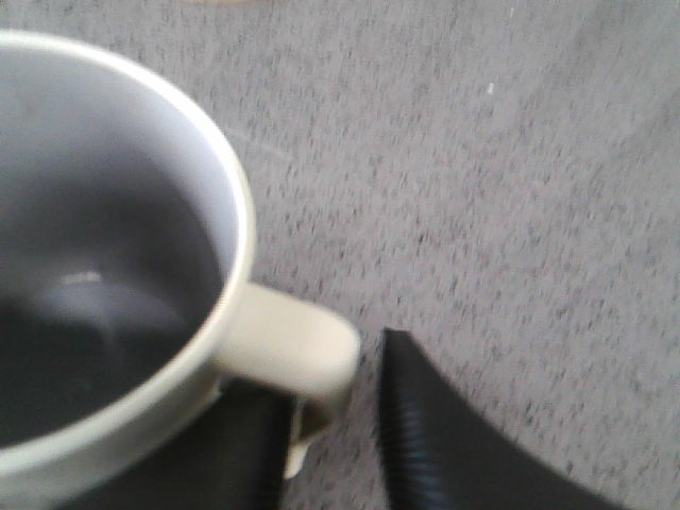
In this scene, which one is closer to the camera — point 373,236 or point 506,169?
point 373,236

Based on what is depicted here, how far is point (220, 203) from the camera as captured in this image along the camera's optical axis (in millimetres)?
111

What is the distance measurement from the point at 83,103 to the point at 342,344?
0.073 m

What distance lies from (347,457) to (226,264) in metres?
0.094

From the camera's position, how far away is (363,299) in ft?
0.674

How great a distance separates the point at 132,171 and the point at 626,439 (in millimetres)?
199

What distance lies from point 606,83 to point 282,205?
230mm

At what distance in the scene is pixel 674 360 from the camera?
0.227 m

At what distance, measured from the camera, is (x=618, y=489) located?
19.0 centimetres

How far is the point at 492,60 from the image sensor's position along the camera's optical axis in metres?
0.307

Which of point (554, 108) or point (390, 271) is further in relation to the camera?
point (554, 108)

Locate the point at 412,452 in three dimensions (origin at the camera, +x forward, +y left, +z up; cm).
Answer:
(7.0, -1.0, -2.8)

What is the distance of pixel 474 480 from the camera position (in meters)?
0.062

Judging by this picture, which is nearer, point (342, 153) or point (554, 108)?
point (342, 153)

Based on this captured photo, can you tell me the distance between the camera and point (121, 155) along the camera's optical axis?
0.396ft

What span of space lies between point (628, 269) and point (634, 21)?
22.0 cm

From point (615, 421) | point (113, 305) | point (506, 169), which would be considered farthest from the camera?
point (506, 169)

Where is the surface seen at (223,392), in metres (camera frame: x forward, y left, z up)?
(0.087, 0.019, -0.025)

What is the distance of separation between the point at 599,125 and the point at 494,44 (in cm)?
7.8

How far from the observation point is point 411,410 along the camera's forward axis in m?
0.081

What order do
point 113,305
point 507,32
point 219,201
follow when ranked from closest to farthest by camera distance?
point 219,201
point 113,305
point 507,32

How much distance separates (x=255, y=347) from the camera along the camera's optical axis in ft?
0.282

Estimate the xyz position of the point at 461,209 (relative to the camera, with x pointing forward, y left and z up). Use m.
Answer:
(0.243, -0.058, 0.015)
